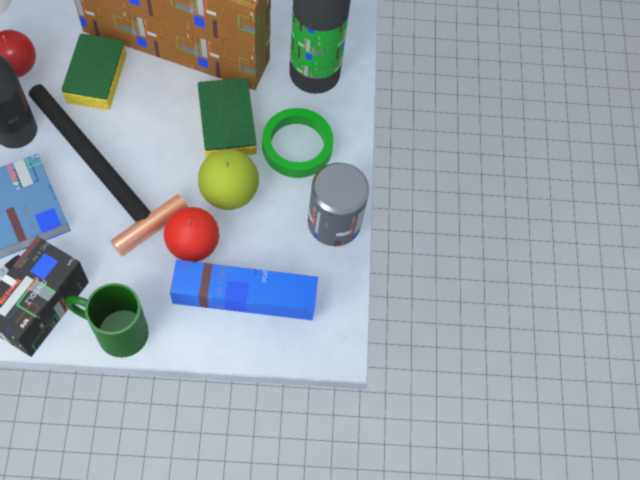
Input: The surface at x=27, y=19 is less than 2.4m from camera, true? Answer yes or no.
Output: Yes
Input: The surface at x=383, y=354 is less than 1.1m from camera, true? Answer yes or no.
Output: No
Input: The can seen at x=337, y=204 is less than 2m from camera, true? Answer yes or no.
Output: Yes
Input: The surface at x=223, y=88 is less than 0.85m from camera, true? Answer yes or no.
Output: No
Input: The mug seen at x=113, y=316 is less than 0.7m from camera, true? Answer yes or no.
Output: No
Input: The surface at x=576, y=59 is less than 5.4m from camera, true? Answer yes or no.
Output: Yes
